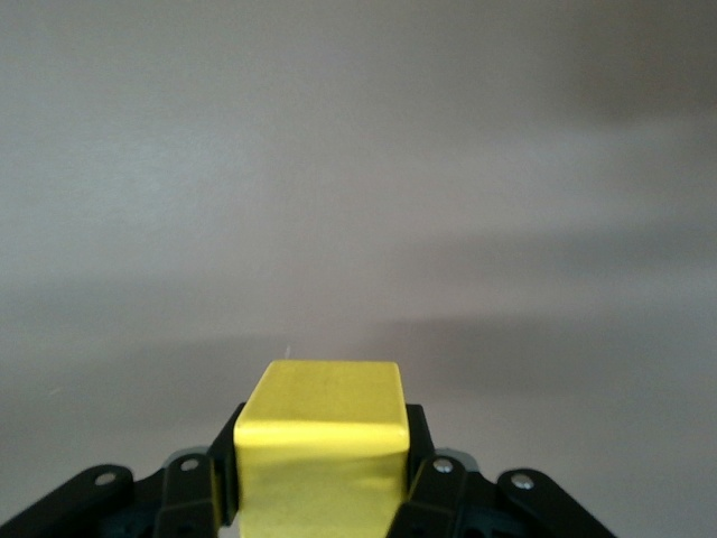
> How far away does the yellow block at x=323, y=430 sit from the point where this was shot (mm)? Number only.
124
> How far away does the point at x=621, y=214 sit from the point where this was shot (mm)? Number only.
281
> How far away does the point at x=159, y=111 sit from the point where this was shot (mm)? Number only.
277
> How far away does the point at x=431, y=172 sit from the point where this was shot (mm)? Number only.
279
